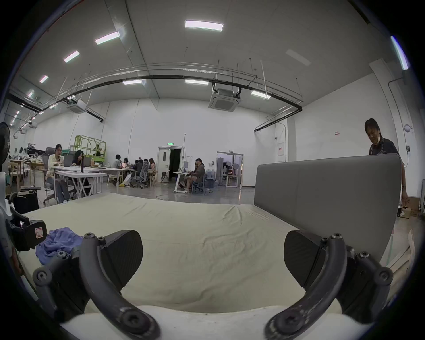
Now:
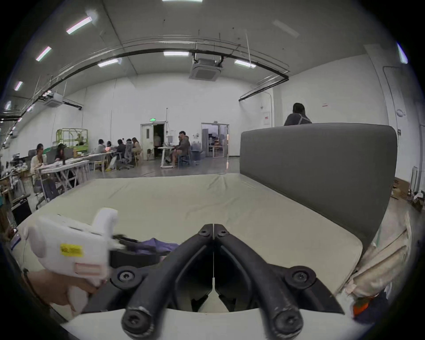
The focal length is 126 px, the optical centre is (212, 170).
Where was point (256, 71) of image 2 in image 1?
[271, 103]
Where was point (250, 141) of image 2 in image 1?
[266, 174]
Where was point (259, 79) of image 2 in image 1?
[274, 110]
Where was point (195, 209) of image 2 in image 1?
[211, 237]
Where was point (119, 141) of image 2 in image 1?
[137, 160]
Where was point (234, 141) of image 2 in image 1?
[250, 172]
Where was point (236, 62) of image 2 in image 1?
[252, 93]
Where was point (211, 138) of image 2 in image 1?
[225, 167]
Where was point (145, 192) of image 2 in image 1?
[161, 215]
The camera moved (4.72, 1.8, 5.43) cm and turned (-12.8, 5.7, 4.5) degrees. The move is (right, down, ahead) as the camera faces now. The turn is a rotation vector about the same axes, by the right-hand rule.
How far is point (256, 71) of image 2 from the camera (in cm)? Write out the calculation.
In image 1: (271, 103)
Lens distortion: too large to triangulate
Depth by eye ≈ 556.2 cm
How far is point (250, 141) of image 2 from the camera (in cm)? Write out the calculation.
In image 1: (266, 174)
Lens distortion: small
With the camera's turn undone = (266, 174) rotated by (12.8, -5.7, -4.5) degrees = (252, 142)
Shift in x = 252 - 250 = 2 px, too small to triangulate
Depth by eye ≈ 126.8 cm
